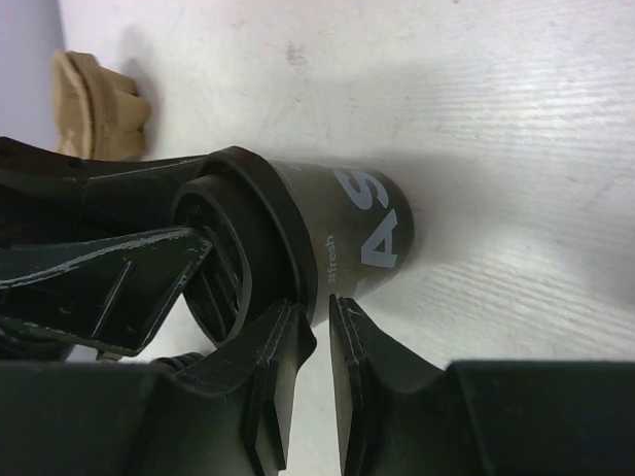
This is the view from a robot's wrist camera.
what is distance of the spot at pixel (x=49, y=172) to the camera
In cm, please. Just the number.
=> 19.1
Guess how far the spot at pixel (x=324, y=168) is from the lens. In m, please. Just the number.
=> 0.178
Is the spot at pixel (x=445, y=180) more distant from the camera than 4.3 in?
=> yes
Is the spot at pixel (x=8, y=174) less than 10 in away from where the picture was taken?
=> yes
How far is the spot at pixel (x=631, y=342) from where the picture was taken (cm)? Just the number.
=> 15.4
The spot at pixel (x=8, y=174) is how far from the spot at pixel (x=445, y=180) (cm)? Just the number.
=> 20.7
